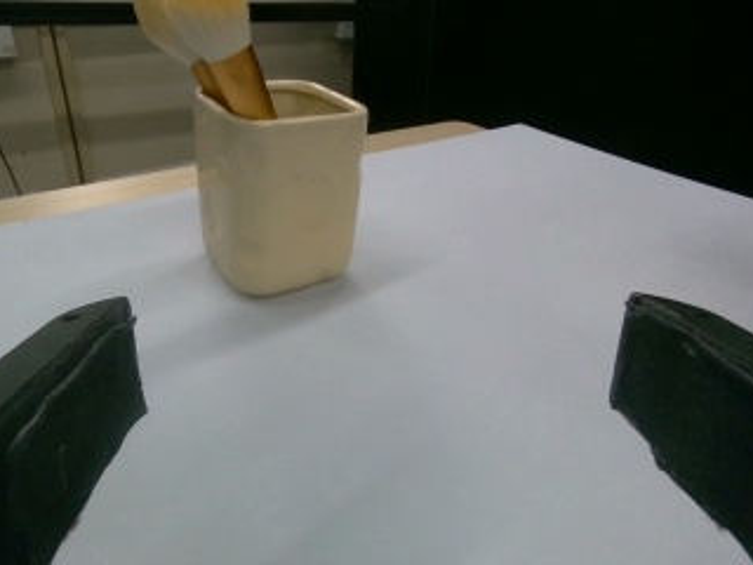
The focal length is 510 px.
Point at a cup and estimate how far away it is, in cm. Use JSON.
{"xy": [278, 165], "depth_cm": 26.0}
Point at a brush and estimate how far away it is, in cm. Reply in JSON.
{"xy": [212, 27], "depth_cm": 21.6}
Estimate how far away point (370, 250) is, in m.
0.369
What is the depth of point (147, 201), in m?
0.411
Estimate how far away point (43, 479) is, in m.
0.064
